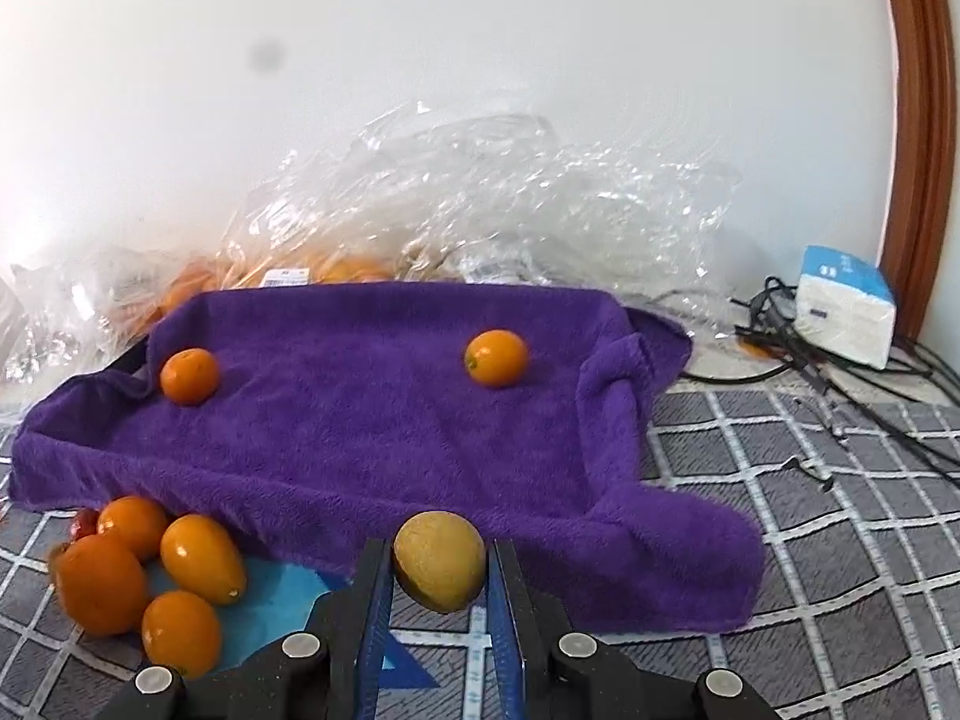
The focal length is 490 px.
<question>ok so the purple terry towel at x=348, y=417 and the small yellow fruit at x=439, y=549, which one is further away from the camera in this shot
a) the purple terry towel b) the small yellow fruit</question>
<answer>a)</answer>
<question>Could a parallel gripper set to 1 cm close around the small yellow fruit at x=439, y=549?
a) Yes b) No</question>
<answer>b)</answer>
